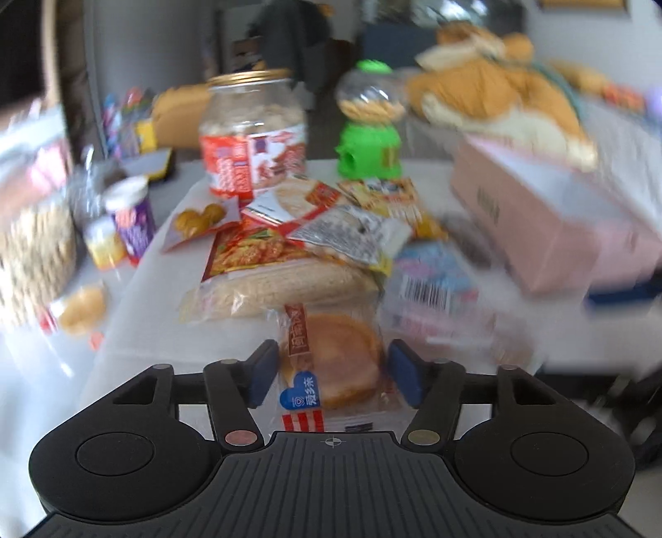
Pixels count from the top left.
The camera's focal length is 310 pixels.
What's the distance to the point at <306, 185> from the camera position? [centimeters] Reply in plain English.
Measured from the camera, the point at <306, 185> is 27.1cm away.
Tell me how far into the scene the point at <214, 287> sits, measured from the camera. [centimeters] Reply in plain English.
The point at <214, 287> sits 18.9cm from the camera.
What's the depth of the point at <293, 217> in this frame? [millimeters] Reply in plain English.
Along the camera's viewing axis, the point at <293, 217> is 230mm out.
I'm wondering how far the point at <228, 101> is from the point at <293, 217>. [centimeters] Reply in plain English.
From the point at <293, 217> to the point at <228, 101> it is 15.7cm.
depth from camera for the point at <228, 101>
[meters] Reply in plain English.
The estimated depth of the point at <228, 101> from the camera is 0.266m.
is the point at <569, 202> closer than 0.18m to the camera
Nope
